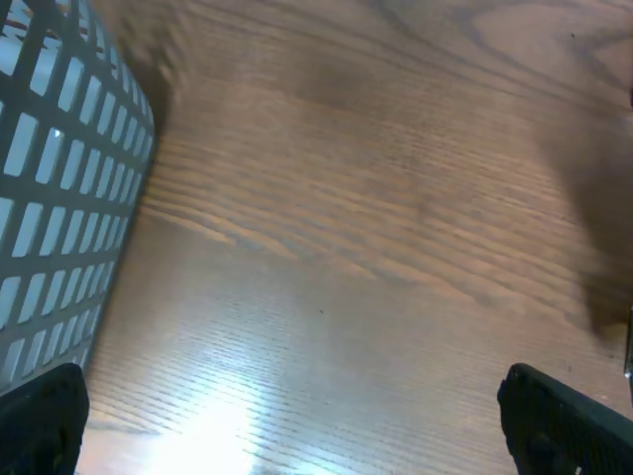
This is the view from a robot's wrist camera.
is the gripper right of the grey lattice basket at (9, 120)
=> yes
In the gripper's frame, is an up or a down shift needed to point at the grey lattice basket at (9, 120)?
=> up
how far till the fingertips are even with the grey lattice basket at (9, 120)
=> 0.103 meters
